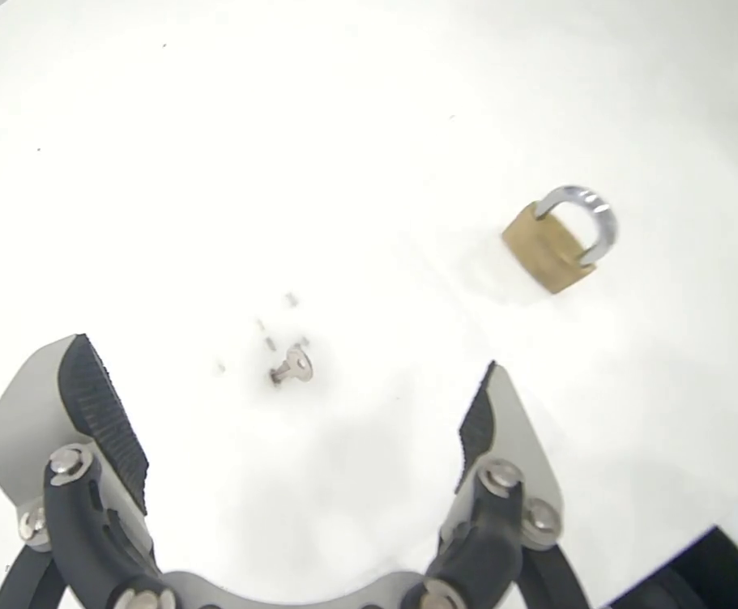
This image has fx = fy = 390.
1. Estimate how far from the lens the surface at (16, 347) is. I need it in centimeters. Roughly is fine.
Approximately 21 cm.
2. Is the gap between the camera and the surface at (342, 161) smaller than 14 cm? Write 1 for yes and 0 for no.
0
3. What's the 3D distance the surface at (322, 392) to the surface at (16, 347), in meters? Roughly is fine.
Just about 0.20 m.
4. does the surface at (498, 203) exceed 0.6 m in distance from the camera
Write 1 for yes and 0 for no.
0
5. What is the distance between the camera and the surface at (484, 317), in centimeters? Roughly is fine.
It's roughly 23 cm from the lens.
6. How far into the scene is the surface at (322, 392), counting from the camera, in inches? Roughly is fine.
Around 8 in.
